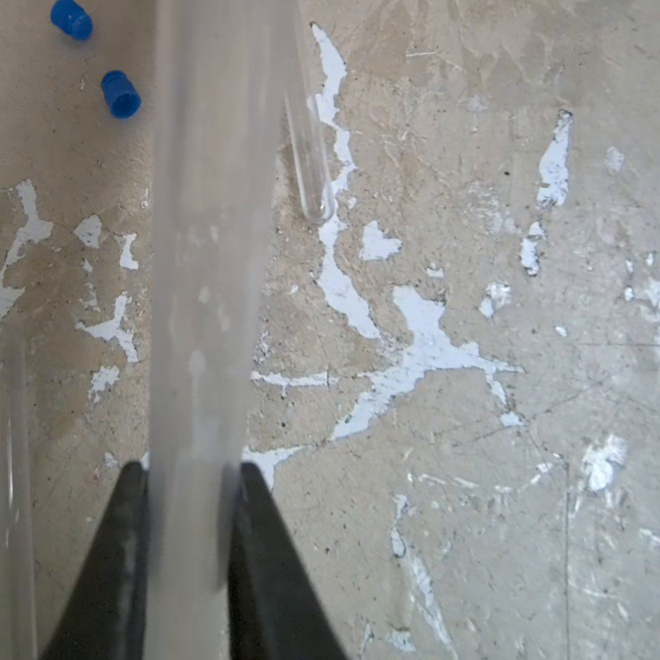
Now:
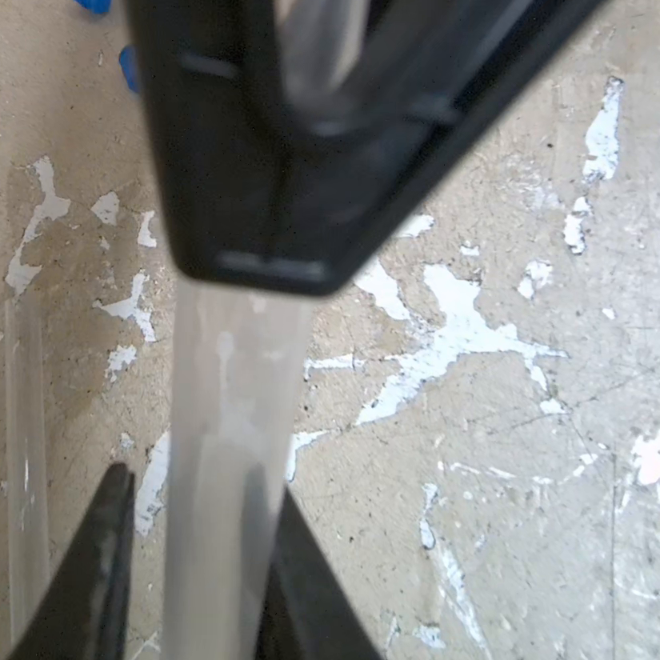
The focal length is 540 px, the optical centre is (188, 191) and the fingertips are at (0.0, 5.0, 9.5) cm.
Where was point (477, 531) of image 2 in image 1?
[444, 539]
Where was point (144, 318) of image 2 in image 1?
[126, 339]
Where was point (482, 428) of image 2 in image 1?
[447, 441]
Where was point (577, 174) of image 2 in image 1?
[531, 201]
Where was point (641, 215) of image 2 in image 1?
[589, 239]
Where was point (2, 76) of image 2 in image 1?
out of view
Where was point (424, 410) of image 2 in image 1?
[394, 425]
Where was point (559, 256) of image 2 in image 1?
[516, 277]
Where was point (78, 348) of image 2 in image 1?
[62, 369]
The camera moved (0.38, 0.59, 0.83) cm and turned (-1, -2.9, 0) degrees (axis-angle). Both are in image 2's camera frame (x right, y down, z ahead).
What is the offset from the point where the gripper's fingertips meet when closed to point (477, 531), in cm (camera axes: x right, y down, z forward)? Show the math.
In image 1: (444, 539)
Lens distortion: small
Without the rotation = (444, 539) rotated by (1, 2.9, 0) degrees = (475, 535)
Parallax in y = 535 - 531 = 4 px, too small to triangulate
Depth ~ 17.2 cm
Right of the camera ~ 9.2 cm
Down from the camera ~ 10.2 cm
Offset = (right, down, depth) - fingertips = (9.2, 10.2, 17.2) - (0.0, 5.0, 9.5) = (9.2, 5.2, 7.7) cm
Between the fingers? no
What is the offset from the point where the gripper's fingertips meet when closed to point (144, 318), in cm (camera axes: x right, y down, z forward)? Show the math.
In image 1: (126, 339)
Lens distortion: small
Without the rotation = (126, 339) rotated by (1, 2.9, 0) degrees = (154, 328)
Parallax in x = 154 - 144 = 10 px
Pixels from centre = 154 - 188 = -34 px
Depth = (focal length * move right - pixels from centre * move ahead) / parallax = (540 * 0.38 - (-34) * 0.83) / 10 = (205.2 - (-28.22)) / 10 = 233.42 / 10 = 23.3 cm
Right of the camera ~ -1.9 cm
Down from the camera ~ 5.1 cm
Offset = (right, down, depth) - fingertips = (-1.9, 5.1, 23.3) - (0.0, 5.0, 9.5) = (-1.9, 0.1, 13.8) cm
Between the fingers? no
